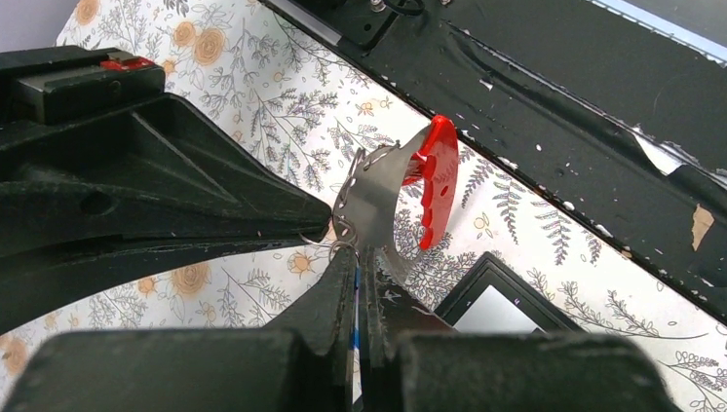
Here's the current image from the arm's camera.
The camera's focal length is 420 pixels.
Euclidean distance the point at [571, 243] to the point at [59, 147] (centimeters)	26.5
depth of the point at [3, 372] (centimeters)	47.4
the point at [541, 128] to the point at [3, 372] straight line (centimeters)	61.0
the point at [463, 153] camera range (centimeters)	30.0
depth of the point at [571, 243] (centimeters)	26.3
